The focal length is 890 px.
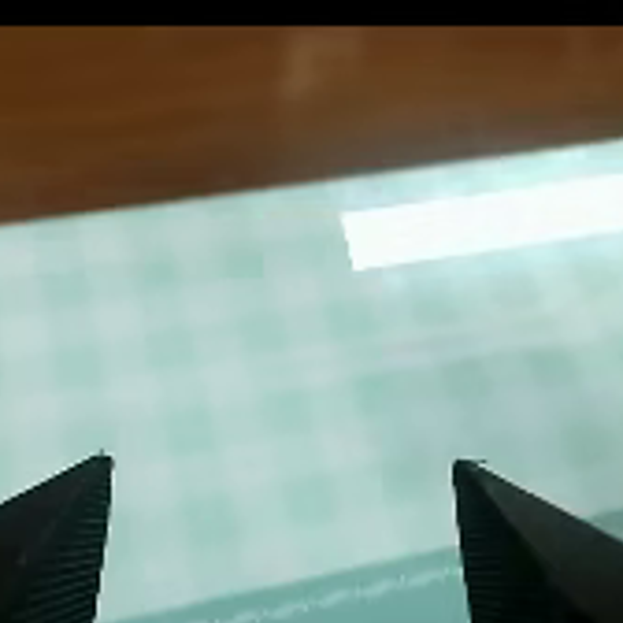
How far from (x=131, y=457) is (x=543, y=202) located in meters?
0.460

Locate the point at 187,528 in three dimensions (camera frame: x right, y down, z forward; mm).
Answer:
(-91, 160, 647)

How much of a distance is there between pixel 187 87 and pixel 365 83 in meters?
0.182

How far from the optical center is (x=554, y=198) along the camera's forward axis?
2.843 feet

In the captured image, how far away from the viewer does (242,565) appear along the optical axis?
2.088 ft

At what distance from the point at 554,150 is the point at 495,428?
32.8 centimetres

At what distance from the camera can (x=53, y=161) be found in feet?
2.729

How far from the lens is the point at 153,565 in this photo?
2.066 ft

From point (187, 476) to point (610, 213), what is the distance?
0.478 m

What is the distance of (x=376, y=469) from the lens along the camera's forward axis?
0.690m

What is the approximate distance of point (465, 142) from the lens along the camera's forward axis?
89.5 cm

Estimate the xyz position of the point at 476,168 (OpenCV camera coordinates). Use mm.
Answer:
(160, -139, 878)

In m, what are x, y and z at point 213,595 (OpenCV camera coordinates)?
(-0.070, 0.201, 0.622)

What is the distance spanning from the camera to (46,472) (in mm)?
661

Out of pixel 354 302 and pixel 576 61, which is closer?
pixel 354 302

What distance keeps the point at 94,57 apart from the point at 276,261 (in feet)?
1.020

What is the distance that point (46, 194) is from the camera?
0.810 metres

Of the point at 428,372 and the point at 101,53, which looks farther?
the point at 101,53

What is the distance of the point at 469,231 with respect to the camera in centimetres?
83.3

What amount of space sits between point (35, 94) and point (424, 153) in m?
0.386
